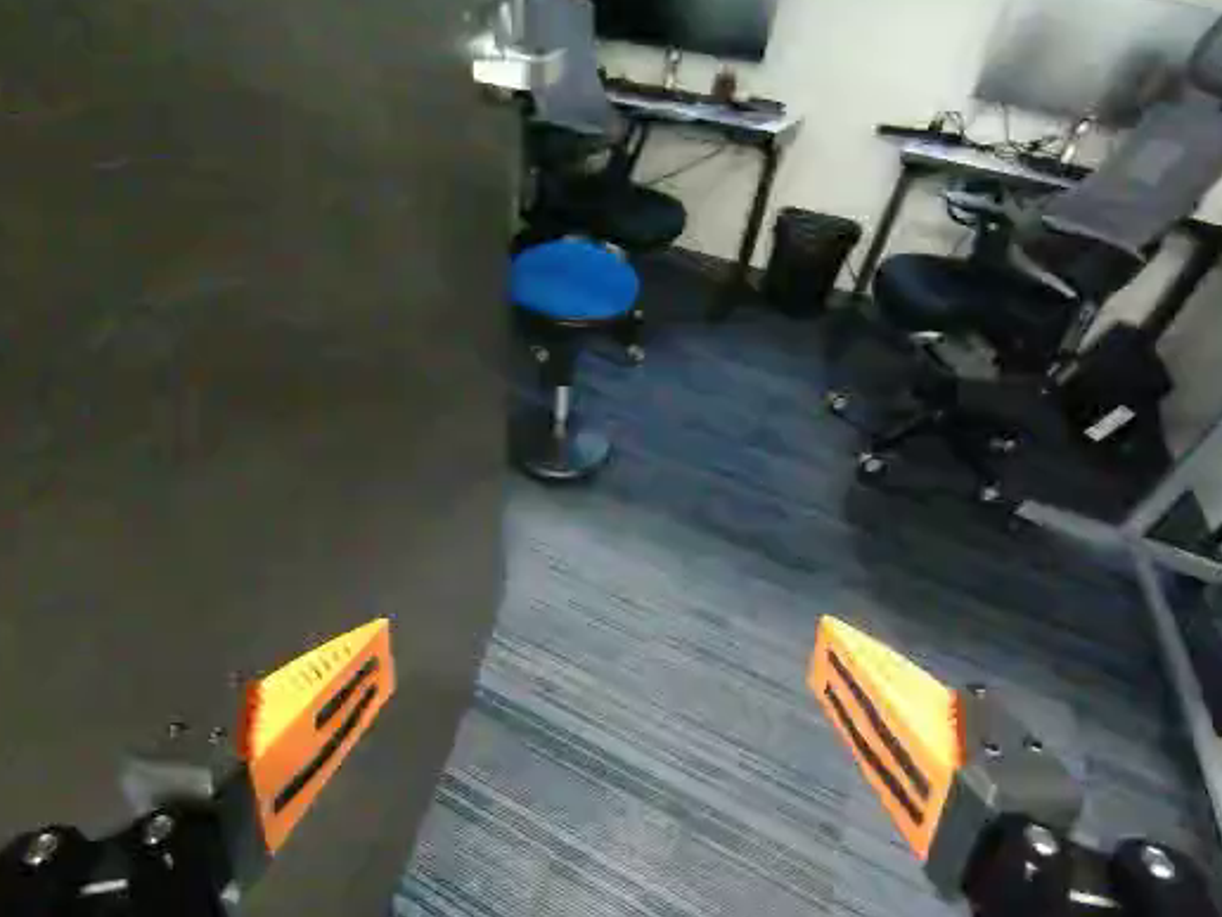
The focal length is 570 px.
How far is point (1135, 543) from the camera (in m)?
1.54
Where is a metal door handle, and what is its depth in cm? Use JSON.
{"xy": [512, 69], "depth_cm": 51.0}
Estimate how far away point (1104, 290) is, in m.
1.36
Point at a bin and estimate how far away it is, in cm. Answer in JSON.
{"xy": [811, 257], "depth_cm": 251.1}
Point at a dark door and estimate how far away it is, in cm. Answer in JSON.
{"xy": [166, 266], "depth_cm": 24.6}
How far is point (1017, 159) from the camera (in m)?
2.05
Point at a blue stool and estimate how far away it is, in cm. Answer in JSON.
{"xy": [574, 283], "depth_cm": 130.7}
